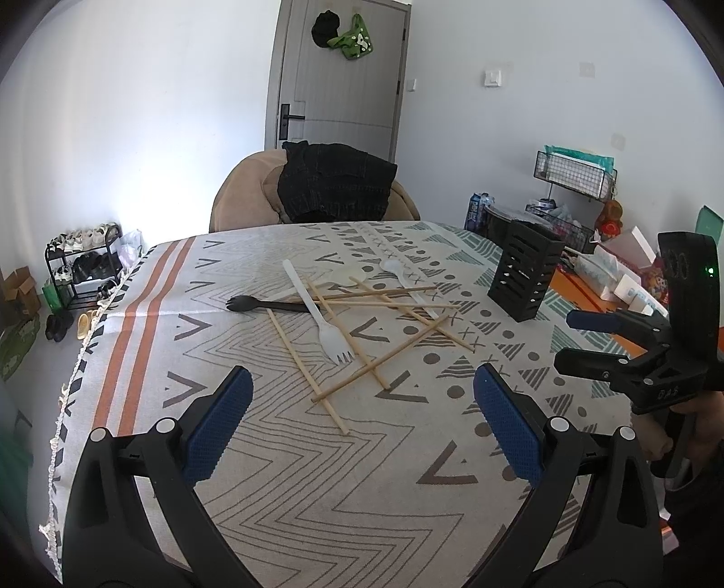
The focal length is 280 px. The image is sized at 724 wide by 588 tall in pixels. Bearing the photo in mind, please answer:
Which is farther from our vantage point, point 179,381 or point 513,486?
point 179,381

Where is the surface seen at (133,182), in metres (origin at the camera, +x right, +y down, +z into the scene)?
(-1.400, -0.660, 1.179)

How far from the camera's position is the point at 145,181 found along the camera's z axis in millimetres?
1219

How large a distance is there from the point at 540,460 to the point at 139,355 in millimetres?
321

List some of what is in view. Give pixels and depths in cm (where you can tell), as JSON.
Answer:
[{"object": "black spork", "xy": [267, 304], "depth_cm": 30.9}, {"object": "white plastic fork", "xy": [316, 317], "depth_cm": 30.1}, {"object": "dark garment", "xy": [335, 186], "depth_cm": 62.8}, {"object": "patterned cloth", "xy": [316, 474], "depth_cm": 15.9}, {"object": "black slotted utensil holder", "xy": [524, 271], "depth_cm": 32.4}, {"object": "shoe rack", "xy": [87, 266]}]

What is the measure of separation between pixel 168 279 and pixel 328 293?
0.24 metres

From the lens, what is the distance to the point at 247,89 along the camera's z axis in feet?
3.97

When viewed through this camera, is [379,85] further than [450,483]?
Yes

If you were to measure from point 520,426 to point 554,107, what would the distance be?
1.17 m

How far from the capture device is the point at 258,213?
571 mm

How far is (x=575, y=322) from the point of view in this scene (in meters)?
0.21

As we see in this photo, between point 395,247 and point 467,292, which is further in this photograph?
point 395,247

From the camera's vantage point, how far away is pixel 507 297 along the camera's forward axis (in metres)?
0.36

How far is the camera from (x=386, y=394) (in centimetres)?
22.8

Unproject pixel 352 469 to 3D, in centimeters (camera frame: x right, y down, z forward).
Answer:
(-0.7, 12.5, 16.5)

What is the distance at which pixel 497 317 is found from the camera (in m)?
0.34

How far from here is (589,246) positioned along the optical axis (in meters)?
0.60

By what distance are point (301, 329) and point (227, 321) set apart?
0.276 feet
